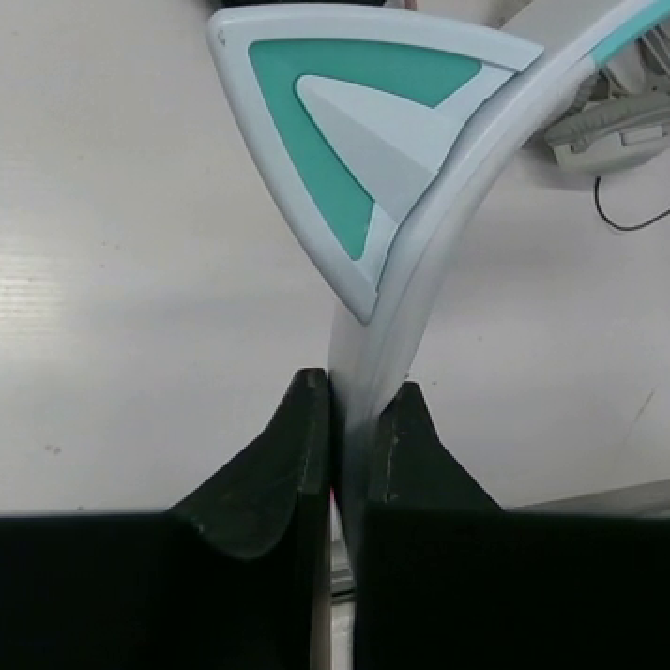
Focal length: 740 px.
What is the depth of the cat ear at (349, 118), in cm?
11.0
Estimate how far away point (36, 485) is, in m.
0.44
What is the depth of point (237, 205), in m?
0.50
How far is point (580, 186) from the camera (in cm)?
63.4
